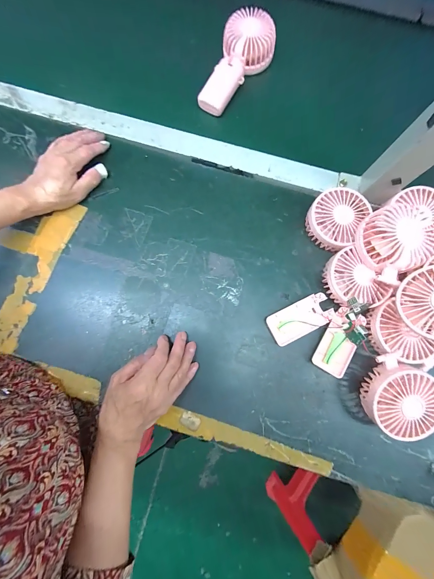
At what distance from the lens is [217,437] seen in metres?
0.326

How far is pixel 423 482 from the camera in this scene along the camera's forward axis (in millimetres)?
321

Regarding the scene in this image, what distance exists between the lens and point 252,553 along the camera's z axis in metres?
0.959

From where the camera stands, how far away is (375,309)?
0.327 metres

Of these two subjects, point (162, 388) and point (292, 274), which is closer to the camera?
point (162, 388)

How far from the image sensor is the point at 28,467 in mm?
200

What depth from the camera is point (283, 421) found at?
0.330 meters

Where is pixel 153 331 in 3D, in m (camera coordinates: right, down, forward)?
(-0.091, 0.061, 0.351)

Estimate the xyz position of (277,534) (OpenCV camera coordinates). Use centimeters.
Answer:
(24.0, 96.5, 95.8)

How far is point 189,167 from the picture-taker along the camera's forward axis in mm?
401

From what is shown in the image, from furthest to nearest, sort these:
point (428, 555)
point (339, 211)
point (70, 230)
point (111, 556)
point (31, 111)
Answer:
point (428, 555)
point (31, 111)
point (70, 230)
point (339, 211)
point (111, 556)

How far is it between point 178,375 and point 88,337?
14.5 cm

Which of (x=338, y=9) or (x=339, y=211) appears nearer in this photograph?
(x=339, y=211)

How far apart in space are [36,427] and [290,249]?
37.6 cm

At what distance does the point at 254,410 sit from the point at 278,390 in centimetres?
4.3

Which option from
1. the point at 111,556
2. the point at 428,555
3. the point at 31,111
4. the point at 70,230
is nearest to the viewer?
the point at 111,556

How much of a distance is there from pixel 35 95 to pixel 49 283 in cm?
33.1

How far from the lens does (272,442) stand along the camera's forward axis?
0.326 m

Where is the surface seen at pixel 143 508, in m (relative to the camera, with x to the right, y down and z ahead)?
(-0.287, 0.852, 0.944)

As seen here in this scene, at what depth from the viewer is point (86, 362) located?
34.2cm

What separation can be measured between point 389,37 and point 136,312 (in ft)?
2.352

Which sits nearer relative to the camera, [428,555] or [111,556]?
[111,556]

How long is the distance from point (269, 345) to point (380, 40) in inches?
25.35
